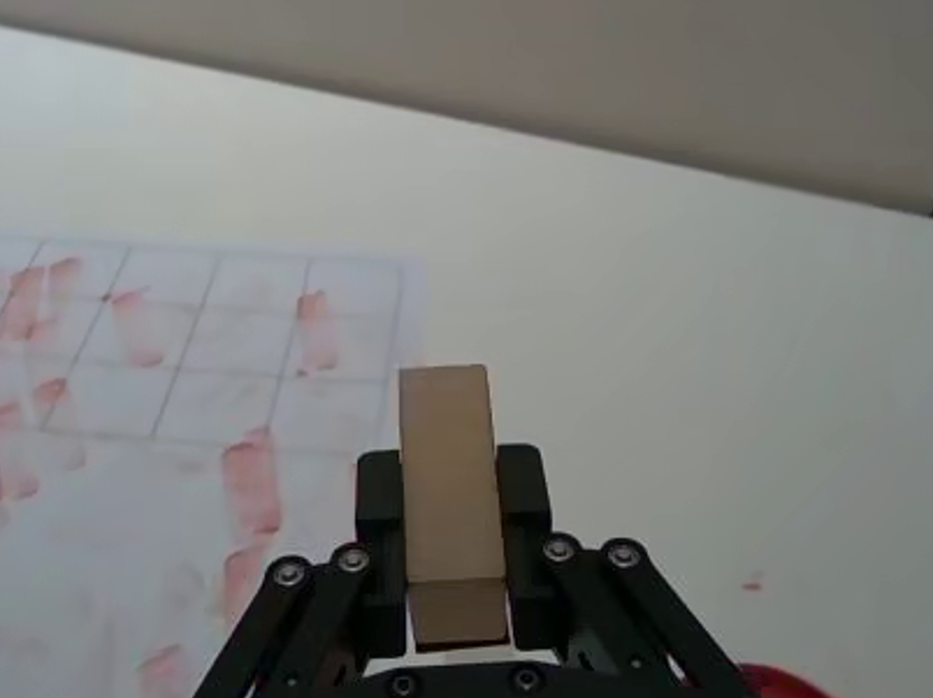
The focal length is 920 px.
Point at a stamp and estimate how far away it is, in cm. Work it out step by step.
Location: (449, 497)
Endpoints: (443, 368), (460, 643)
Span in the image = sqrt((460 - 443)^2 + (643 - 368)^2) = 276 px
True span ≈ 5.0 cm
Distance = focal length * true span / span in the image = 920 * 5.0 / 276 = 16.7 cm
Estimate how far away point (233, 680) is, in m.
0.125
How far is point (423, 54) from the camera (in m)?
0.440
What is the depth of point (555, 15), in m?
0.405
